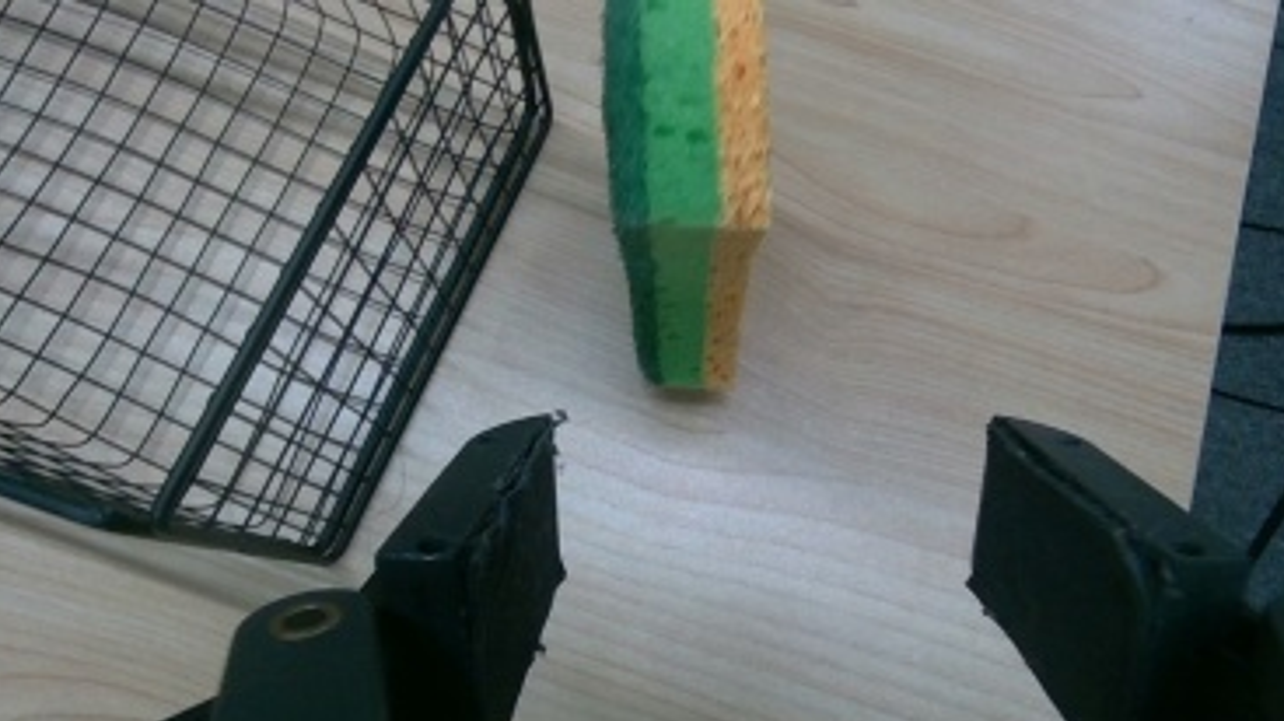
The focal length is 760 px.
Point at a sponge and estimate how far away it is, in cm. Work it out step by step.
Position in the image: (683, 43)
Opposite edges: (614, 196), (767, 196)
Span in pixels = 767 - 614 = 153 px
Physical span ≈ 2.5 cm
Distance = focal length × physical span / span in pixels = 760 × 2.5 / 153 = 12.4 cm
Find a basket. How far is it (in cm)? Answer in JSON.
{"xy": [246, 162], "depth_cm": 22.2}
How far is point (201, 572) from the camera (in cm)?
19.3
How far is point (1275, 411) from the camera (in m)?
0.836
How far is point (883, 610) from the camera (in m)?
0.197
